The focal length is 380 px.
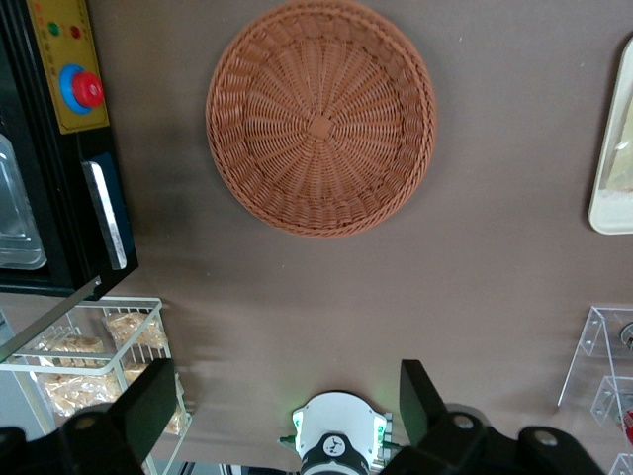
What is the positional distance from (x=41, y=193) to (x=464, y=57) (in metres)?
0.545

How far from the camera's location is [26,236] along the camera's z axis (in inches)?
21.04

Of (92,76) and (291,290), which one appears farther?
(291,290)

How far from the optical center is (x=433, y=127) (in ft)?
1.525

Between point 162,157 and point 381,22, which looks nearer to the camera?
point 381,22

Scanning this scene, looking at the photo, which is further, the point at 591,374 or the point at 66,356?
the point at 591,374

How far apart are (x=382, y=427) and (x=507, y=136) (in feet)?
1.889

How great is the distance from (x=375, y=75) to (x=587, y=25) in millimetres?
250

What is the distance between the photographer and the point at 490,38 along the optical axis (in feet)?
1.520

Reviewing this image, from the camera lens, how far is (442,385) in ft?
2.331

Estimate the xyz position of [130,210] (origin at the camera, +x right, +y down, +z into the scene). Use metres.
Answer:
(-0.309, -0.053, 0.624)

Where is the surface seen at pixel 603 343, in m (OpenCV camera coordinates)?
(0.469, 0.166, 0.628)

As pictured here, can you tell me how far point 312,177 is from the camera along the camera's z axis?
0.554 metres

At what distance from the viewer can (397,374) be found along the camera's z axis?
0.712 meters

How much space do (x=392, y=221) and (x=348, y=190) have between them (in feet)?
0.276

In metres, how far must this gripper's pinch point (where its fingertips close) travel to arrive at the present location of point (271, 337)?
0.564

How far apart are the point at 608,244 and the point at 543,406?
13.05 inches

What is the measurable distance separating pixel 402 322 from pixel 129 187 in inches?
19.69

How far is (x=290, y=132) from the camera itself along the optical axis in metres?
0.528

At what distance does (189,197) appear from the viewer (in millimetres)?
602

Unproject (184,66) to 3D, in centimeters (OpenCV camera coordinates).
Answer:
(-18.3, -23.9, 51.7)

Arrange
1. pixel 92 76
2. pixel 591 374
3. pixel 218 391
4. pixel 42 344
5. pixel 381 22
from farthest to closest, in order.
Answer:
pixel 218 391 > pixel 591 374 > pixel 42 344 > pixel 92 76 > pixel 381 22

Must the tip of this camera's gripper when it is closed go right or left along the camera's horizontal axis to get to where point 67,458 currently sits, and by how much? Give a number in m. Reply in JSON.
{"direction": "left", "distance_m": 0.048}

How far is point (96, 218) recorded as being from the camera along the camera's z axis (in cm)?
51.8

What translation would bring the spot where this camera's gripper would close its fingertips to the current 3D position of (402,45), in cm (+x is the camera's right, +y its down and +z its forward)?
(10.5, -27.5, 26.7)

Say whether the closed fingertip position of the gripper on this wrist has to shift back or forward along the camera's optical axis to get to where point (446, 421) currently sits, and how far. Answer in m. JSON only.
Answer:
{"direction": "back", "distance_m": 0.057}

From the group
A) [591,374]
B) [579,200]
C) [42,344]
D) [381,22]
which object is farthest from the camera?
[591,374]
